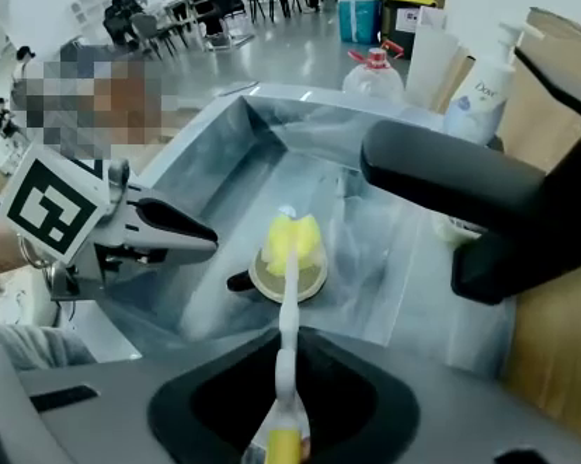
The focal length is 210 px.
What distance separates the spot at <174, 45> from the camera? In centimeters, please. The camera is 238 centimetres from the spot at <174, 45>.
What's the 3D distance the spot at <344, 41> to the spot at <187, 59>? In centimeters, please. approx 210 centimetres
the spot at <316, 45> further than 120 centimetres from cam yes
Which is farther out, the spot at <187, 59> or the spot at <441, 379>? The spot at <187, 59> is further away.
Looking at this photo, is the spot at <344, 41> farther from the camera than the spot at <256, 98>? yes
In this image, is the spot at <136, 302> over 56 centimetres away from the camera? no
I want to know how far the spot at <256, 98> is from the spot at <174, 45>. In centimeters, please. Estimated: 377 centimetres.
